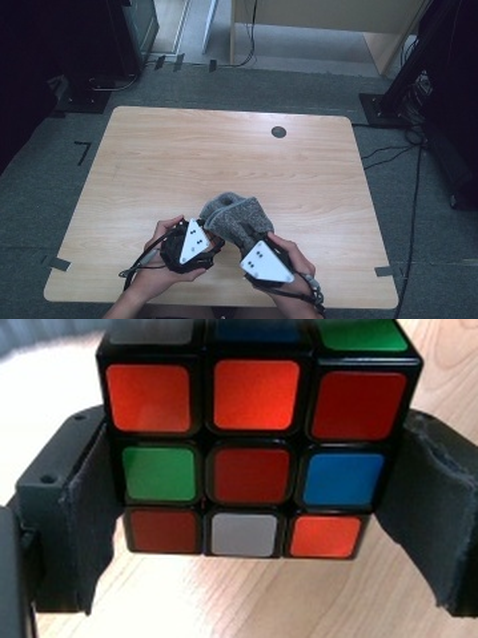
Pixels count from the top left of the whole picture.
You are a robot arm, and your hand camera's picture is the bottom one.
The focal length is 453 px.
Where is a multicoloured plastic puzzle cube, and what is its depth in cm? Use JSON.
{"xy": [250, 451], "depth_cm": 8.8}
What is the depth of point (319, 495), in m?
0.092
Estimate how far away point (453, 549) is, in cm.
7.0
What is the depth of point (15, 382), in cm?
27.7
